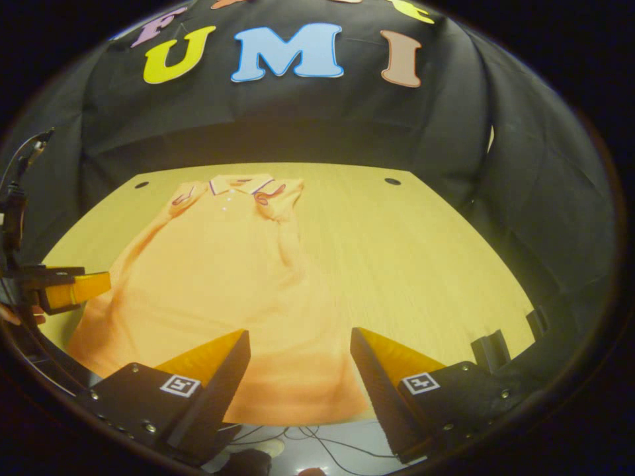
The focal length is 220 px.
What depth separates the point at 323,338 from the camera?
0.216 meters

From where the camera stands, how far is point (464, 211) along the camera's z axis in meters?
0.697

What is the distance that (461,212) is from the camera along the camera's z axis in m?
0.709

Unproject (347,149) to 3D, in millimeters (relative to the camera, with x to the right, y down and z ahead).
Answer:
(109, -348, 669)

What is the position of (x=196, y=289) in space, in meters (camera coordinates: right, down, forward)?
(-0.165, 0.080, 0.247)

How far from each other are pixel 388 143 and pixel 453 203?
1.198 ft

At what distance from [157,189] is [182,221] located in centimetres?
27.9

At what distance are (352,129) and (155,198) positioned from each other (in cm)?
65.4

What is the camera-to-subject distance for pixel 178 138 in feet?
1.799

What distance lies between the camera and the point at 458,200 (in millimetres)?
693

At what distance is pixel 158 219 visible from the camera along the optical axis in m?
0.344

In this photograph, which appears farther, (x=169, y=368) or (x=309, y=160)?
(x=309, y=160)

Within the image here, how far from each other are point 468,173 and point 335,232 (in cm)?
66.6

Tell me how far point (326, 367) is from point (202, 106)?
0.820 metres

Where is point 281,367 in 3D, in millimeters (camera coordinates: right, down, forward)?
(-35, 155, 182)

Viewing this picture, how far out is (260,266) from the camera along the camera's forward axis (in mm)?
297

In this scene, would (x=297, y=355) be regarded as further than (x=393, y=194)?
No

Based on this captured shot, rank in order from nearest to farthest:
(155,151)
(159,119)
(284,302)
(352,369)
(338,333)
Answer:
(352,369) → (338,333) → (284,302) → (159,119) → (155,151)

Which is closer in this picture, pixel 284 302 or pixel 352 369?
pixel 352 369

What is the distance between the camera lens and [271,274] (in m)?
0.287

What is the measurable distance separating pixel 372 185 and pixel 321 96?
1.200 ft

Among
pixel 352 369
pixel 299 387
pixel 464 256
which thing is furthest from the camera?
pixel 464 256

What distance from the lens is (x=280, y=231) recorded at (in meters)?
0.366
